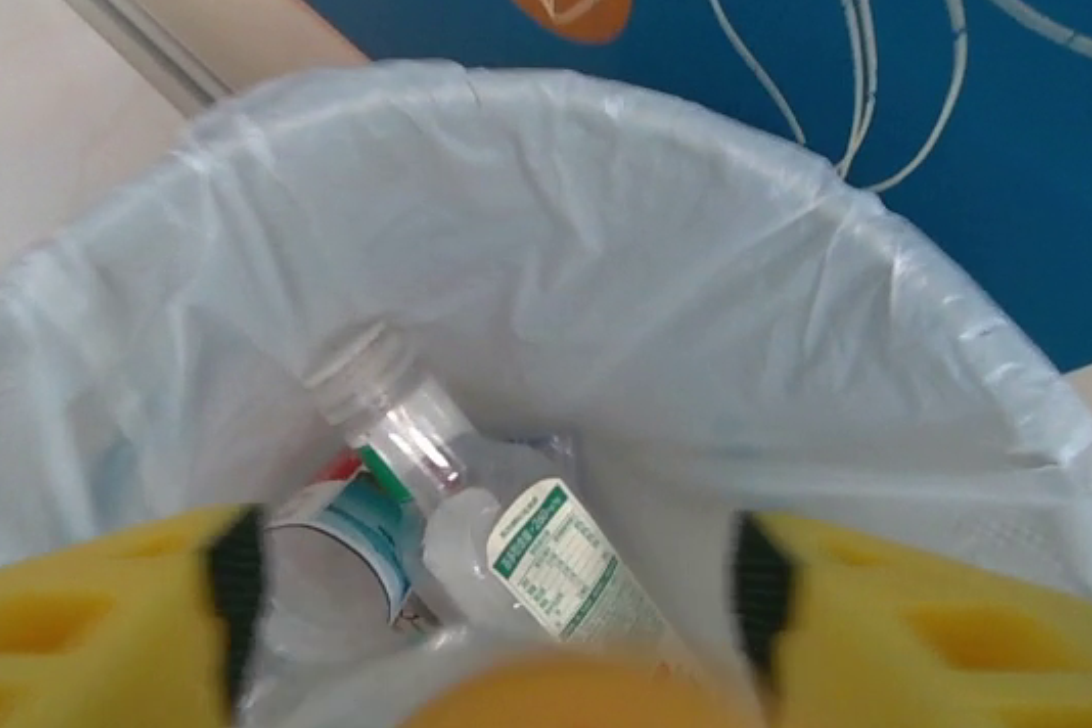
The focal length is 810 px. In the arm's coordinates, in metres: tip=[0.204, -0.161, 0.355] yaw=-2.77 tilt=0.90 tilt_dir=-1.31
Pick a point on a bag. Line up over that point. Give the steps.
Bag: pixel (698, 299)
Going straight down, the gripper lands at: (414, 599)
Offset right in the picture ≈ 0.079 m
Offset up in the picture ≈ 0.084 m
Picture right, in the arm's axes = (cos(yaw), sin(yaw)) = (cos(-2.77), sin(-2.77)) = (-0.932, -0.363)
Picture up, in the arm's axes = (-sin(yaw), cos(yaw)) = (0.363, -0.932)
Move = offset right × picture right + offset up × picture up = 0.079 × (-0.932, -0.363) + 0.084 × (0.363, -0.932) = (-0.043, -0.107) m
Goal = tip + move = (0.204, -0.161) + (-0.043, -0.107) = (0.161, -0.268) m
Length of the move = √((-0.043)² + (-0.107)²) = 0.115 m
Lined up already (within 0.02 m)? 0.115 ≥ 0.02, so no
